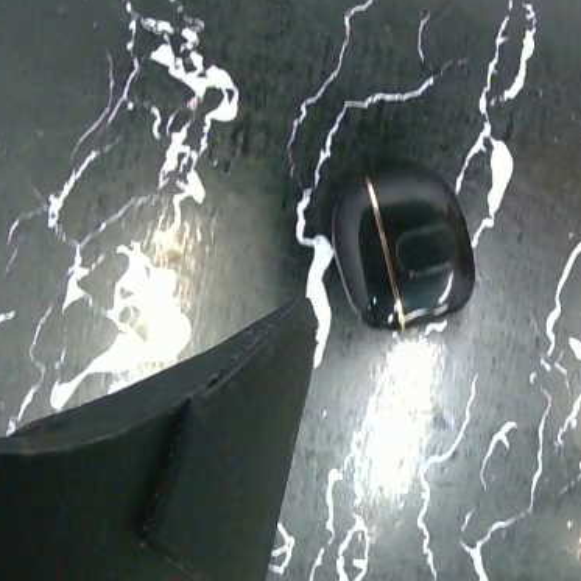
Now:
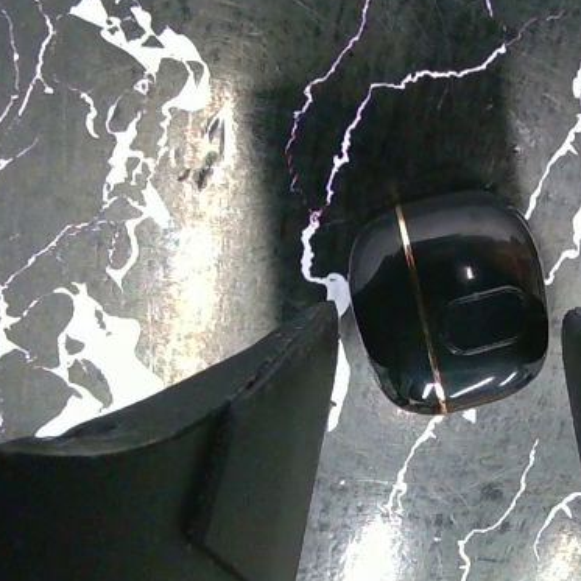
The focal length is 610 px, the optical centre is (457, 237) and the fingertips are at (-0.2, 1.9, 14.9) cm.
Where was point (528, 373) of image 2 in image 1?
[461, 294]
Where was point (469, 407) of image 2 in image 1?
[420, 325]
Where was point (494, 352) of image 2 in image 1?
[436, 276]
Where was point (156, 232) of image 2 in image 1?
[194, 205]
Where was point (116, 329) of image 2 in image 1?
[159, 279]
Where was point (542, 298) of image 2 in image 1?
[470, 251]
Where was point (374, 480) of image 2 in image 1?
[350, 408]
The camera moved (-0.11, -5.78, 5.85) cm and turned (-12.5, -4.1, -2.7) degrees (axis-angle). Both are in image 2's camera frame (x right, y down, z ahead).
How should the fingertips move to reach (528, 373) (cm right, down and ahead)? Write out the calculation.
Same point in image 1: (461, 294)
Lens distortion: small
With the camera's turn undone = (461, 294) rotated by (12.5, 4.1, 2.7) degrees = (505, 161)
Shift in y = 161 - 373 = -212 px
Pixels from centre = 161 - 237 = -76 px
Depth = (focal length * move down - pixels from centre * move ahead) / shift = (610 * (-5.78) - (-76) * 5.85) / (-212) = (-3525.8 - (-444.6)) / (-212) = -3081.2 / (-212) = 14.5 cm
Right of the camera = (x - centre x) * depth / focal length = (528 - 457) * 14.5 / 610 = 1.7 cm
Down from the camera = (y - centre y) * depth / focal length = (373 - 237) * 14.5 / 610 = 3.2 cm
From the fingertips = (right, down, depth) - fingertips = (1.7, 3.2, 14.5) - (-0.2, 1.9, 14.9) = (1.9, 1.3, -0.4) cm
Between the fingers? yes
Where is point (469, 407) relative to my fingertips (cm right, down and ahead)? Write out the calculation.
Same point in image 1: (420, 325)
Lens distortion: small
With the camera's turn undone = (420, 325) rotated by (12.5, 4.1, 2.7) degrees = (463, 190)
Shift in y = 190 - 407 = -217 px
Pixels from centre = 190 - 237 = -47 px
Depth = (focal length * move down - pixels from centre * move ahead) / shift = (610 * (-5.78) - (-47) * 5.85) / (-217) = (-3525.8 - (-274.95)) / (-217) = -3250.85 / (-217) = 15.0 cm
Right of the camera = (x - centre x) * depth / focal length = (469 - 457) * 15.0 / 610 = 0.3 cm
Down from the camera = (y - centre y) * depth / focal length = (407 - 237) * 15.0 / 610 = 4.2 cm
From the fingertips = (right, down, depth) - fingertips = (0.3, 4.2, 15.0) - (-0.2, 1.9, 14.9) = (0.5, 2.3, 0.1) cm
Between the fingers? maybe
